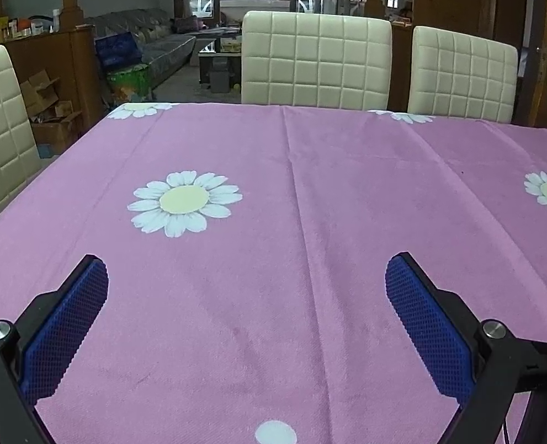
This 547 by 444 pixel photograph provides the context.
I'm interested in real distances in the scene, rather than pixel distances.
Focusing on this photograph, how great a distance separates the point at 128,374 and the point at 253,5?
5575 mm

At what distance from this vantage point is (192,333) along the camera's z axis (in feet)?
0.848

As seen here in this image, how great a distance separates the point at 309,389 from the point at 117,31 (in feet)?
14.057

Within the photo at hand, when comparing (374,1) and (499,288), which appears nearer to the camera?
(499,288)

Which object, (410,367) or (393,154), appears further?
(393,154)

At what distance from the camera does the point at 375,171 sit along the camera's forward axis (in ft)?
1.577

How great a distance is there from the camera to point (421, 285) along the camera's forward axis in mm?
96

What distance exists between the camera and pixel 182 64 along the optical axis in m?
3.948

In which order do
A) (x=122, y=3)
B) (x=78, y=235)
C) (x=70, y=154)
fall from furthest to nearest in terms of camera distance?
1. (x=122, y=3)
2. (x=70, y=154)
3. (x=78, y=235)

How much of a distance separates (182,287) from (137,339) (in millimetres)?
67

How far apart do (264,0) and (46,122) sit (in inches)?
162.75

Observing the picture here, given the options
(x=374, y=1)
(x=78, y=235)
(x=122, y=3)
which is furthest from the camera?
(x=122, y=3)

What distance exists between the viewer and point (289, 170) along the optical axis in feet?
1.555

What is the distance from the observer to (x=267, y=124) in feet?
2.000

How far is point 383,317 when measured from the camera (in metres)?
0.278

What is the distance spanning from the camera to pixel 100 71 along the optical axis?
2.340m

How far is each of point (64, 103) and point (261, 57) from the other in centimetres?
193.5

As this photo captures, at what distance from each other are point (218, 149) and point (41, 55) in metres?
2.269

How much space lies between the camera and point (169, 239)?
0.346 metres

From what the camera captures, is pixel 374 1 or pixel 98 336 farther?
pixel 374 1

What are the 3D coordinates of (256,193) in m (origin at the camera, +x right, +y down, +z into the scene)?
(-0.021, -0.036, 0.426)

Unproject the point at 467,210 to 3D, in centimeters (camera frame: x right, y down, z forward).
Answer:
(26.1, -0.5, 40.8)

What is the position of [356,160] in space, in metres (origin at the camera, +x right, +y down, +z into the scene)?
(0.130, -0.093, 0.510)
